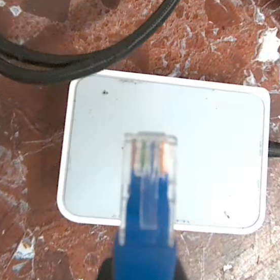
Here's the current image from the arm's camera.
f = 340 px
* **real distance the flat white switch at x=218, y=115 to pixel x=228, y=158:** 2.1 centimeters
* **camera depth of pixel x=219, y=147:** 17.8 centimeters
* **the flat white switch at x=218, y=115 depth value:** 17.7 centimeters
* **estimated 3D distance, pixel x=153, y=78 to pixel x=196, y=77:** 3.6 centimeters
